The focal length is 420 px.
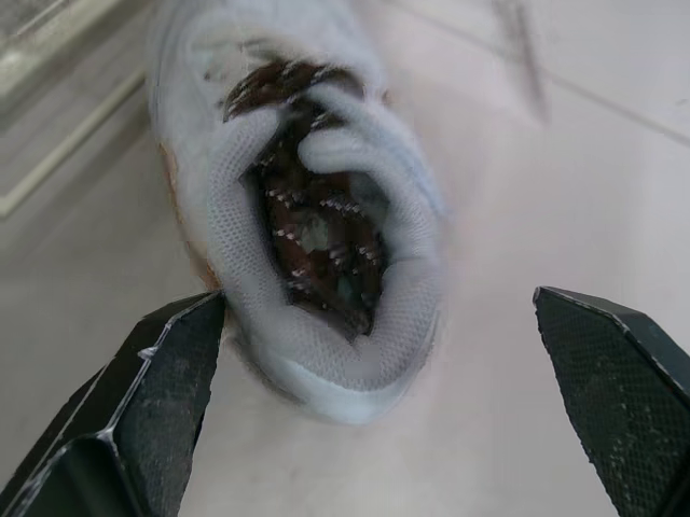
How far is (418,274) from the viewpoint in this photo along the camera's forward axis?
0.096 m

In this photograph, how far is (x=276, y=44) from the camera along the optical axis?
0.321 feet

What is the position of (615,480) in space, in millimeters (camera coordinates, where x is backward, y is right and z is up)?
(-73, 47, -38)

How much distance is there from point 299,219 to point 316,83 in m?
0.031

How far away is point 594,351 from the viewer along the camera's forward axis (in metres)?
0.078

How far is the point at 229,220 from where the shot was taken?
8.8cm

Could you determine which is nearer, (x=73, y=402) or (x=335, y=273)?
(x=73, y=402)

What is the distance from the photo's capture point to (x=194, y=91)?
0.100 meters

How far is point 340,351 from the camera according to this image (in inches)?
3.44

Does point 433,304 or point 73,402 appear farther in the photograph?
point 433,304

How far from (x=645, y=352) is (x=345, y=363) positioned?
0.052 meters

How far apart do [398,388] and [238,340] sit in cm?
3.7

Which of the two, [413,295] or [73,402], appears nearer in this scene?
[73,402]

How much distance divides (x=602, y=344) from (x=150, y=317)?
0.267 feet

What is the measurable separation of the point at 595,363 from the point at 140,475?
0.259ft

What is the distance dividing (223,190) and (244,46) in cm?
3.7

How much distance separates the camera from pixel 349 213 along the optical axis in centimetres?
9.5

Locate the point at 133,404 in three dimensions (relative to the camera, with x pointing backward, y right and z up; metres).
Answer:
(-0.060, -0.030, -0.021)

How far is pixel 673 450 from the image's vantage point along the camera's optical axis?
2.37 inches

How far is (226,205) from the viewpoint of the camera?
0.089 metres

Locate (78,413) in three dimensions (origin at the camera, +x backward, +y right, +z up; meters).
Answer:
(-0.059, -0.037, -0.021)
